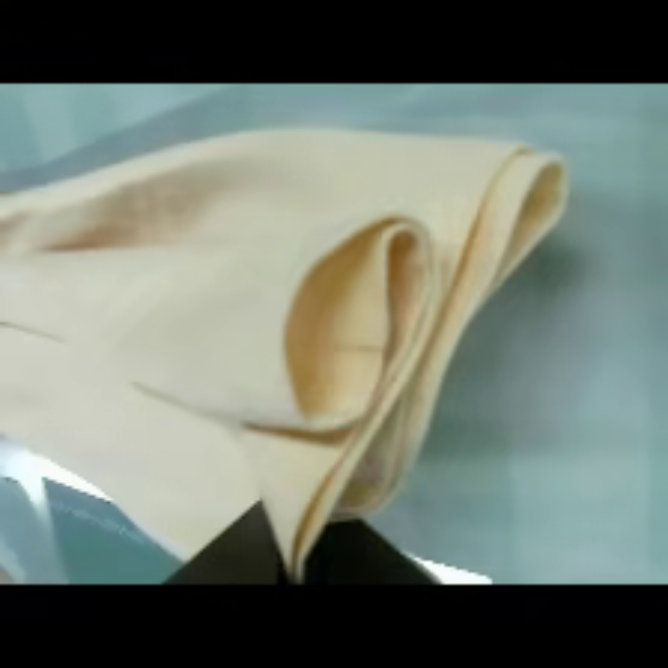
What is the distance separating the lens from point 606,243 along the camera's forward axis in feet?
0.566

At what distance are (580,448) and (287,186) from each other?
120 mm

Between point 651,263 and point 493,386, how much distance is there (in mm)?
59

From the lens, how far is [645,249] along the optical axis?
0.166 metres

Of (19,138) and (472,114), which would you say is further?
(19,138)

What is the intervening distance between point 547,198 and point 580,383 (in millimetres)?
51

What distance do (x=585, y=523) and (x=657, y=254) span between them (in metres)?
0.079

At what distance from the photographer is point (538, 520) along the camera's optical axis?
0.690 ft

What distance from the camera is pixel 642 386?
0.574ft

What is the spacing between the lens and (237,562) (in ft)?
0.459

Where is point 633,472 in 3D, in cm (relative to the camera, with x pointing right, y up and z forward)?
(9.2, -2.7, 18.3)

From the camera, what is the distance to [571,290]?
0.183 m

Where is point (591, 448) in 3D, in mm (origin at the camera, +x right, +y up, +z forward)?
(84, -22, 190)

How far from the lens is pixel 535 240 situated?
0.181 m

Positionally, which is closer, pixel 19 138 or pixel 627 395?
pixel 627 395

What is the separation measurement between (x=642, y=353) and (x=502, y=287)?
0.041 meters

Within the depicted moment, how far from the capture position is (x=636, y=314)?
17.3 centimetres

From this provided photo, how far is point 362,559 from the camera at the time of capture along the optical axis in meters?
0.142

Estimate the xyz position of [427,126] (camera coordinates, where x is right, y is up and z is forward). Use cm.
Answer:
(3.9, 6.9, 19.4)

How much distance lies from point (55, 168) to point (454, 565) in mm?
249
